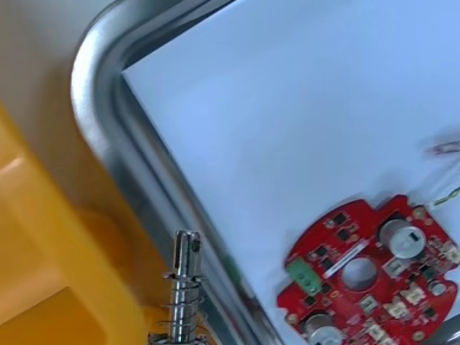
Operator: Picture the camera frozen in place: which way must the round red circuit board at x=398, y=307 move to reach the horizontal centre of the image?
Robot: Left.
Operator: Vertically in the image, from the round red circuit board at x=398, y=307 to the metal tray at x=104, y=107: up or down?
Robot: Up.
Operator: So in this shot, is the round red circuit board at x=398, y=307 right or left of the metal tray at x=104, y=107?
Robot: Right.
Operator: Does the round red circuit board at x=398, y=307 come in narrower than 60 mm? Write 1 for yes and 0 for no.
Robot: 0
